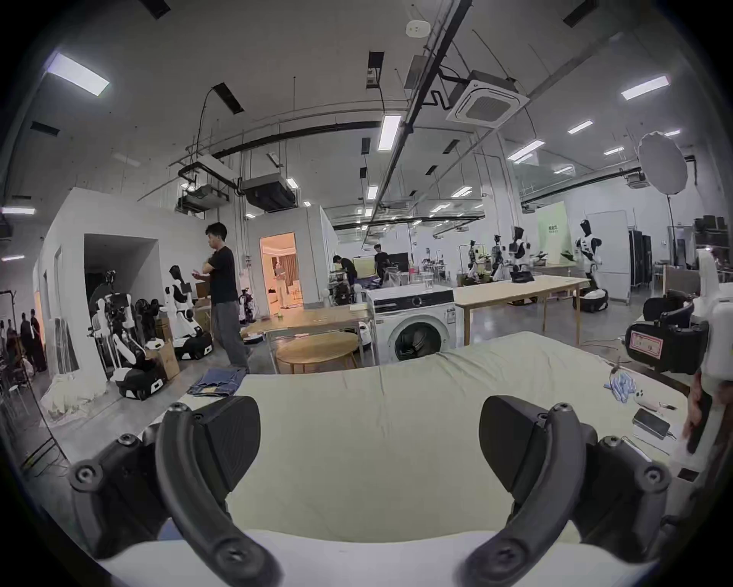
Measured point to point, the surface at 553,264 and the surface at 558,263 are 0.12 meters apart.
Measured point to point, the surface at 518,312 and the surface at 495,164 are 4.98 meters apart.
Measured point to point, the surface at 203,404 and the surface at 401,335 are 1.24 meters apart.
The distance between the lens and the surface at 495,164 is 5.26 meters.
